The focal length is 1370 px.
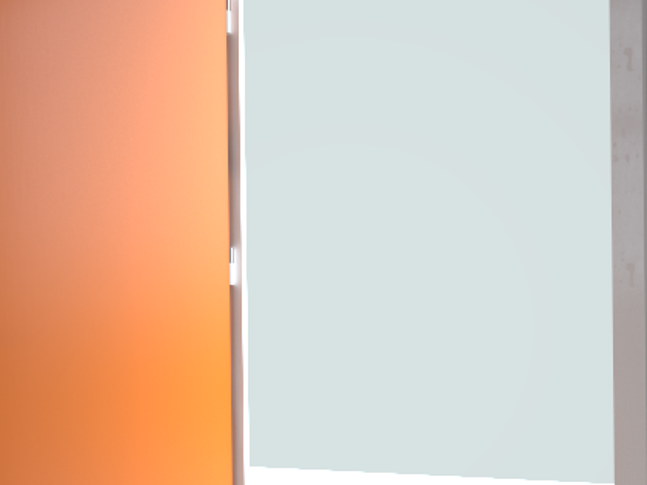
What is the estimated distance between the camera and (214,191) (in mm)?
3080

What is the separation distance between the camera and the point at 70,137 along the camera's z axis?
2636mm

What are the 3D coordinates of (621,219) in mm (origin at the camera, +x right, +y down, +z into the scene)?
(605, -46, 2798)

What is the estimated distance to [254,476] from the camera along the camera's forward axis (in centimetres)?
1687

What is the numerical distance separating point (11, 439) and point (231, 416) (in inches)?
30.3

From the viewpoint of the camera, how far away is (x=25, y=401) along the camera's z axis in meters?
2.50

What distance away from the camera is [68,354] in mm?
2609

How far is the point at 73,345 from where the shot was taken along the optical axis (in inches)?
103

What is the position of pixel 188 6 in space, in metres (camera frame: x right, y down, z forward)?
(-0.30, -0.52, 3.01)

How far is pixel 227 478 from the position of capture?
10.1 feet

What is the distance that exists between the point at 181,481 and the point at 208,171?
2.26ft

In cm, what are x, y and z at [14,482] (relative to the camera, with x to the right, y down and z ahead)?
(-56, 44, 246)

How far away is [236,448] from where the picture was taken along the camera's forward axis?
10.3 ft

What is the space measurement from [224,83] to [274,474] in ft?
46.7

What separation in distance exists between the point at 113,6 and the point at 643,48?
1075mm

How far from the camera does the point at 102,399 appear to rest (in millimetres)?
2696
